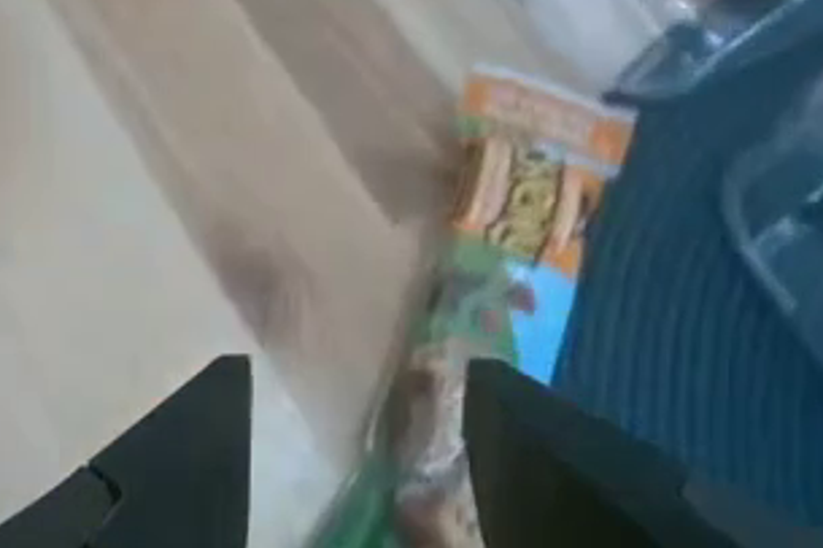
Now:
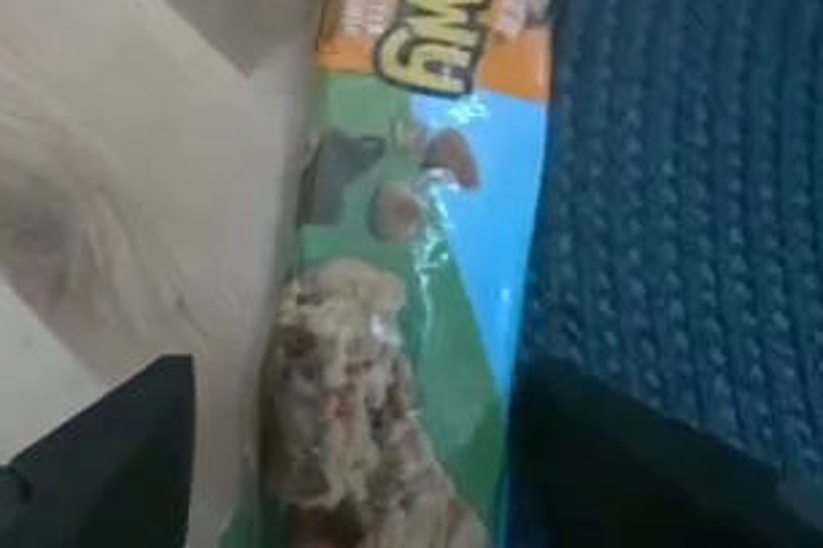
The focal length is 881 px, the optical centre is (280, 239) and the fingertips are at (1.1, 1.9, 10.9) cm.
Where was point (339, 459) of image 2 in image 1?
[438, 446]
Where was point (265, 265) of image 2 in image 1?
[392, 333]
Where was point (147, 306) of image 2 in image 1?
[317, 342]
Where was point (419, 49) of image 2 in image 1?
[511, 235]
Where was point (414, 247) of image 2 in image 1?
[495, 339]
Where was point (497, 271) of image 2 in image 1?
[539, 363]
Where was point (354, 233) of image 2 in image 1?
[464, 324]
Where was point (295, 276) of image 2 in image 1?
[423, 340]
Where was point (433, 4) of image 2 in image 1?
[522, 212]
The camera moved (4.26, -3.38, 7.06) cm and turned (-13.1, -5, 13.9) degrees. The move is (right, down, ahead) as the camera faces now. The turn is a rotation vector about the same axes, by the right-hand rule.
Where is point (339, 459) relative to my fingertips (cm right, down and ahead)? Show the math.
In image 1: (438, 446)
Lens distortion: small
Without the rotation = (438, 446) rotated by (13.1, 5, -13.9) degrees = (535, 192)
Shift in y = 192 - 459 = -267 px
Pixels from centre = 192 - 239 = -47 px
Depth = (focal length * move down - pixels from centre * move ahead) / shift = (881 * (-3.38) - (-47) * 7.06) / (-267) = (-2977.78 - (-331.82)) / (-267) = -2645.96 / (-267) = 9.9 cm
Right of the camera = (x - centre x) * depth / focal length = (339 - 280) * 9.9 / 881 = 0.7 cm
Down from the camera = (y - centre y) * depth / focal length = (459 - 239) * 9.9 / 881 = 2.5 cm
Offset = (right, down, depth) - fingertips = (0.7, 2.5, 9.9) - (1.1, 1.9, 10.9) = (-0.4, 0.6, -1.0) cm
Between the fingers? yes
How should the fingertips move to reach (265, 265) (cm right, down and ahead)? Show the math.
In image 1: (392, 333)
Lens distortion: small
Without the rotation = (392, 333) rotated by (13.1, 5, -13.9) degrees = (467, 92)
Shift in x = 467 - 265 = 202 px
Pixels from centre = 467 - 280 = 187 px
Depth = (focal length * move right - pixels from centre * move ahead) / shift = (881 * 4.26 - 187 * 7.06) / 202 = (3753.06 - 1320.22) / 202 = 2432.84 / 202 = 12.0 cm
Right of the camera = (x - centre x) * depth / focal length = (265 - 280) * 12.0 / 881 = -0.2 cm
Down from the camera = (y - centre y) * depth / focal length = (265 - 239) * 12.0 / 881 = 0.4 cm
Offset = (right, down, depth) - fingertips = (-0.2, 0.4, 12.0) - (1.1, 1.9, 10.9) = (-1.3, -1.5, 1.1) cm
Between the fingers? no
